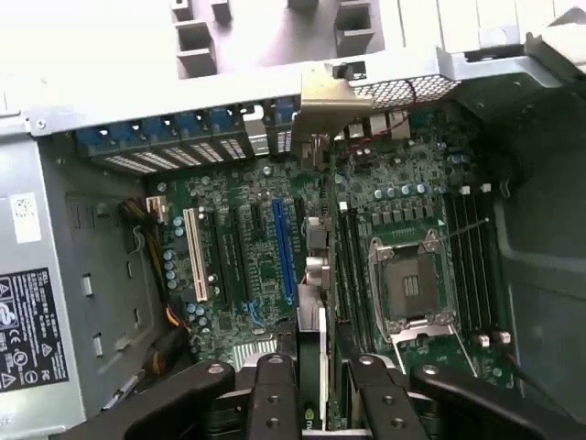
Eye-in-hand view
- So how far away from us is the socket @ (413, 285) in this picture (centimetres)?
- About 34.4 cm.
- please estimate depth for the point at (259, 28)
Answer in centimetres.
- That's 35.2 cm.
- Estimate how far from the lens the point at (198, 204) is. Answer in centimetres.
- Roughly 33.7 cm.
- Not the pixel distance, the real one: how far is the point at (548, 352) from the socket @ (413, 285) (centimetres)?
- My estimate is 12.0 cm.
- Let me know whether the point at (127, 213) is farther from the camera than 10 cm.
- Yes.
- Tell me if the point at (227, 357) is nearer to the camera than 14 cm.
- No.
